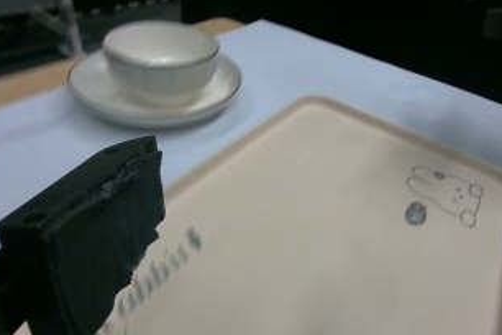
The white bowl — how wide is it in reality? 0.100 m
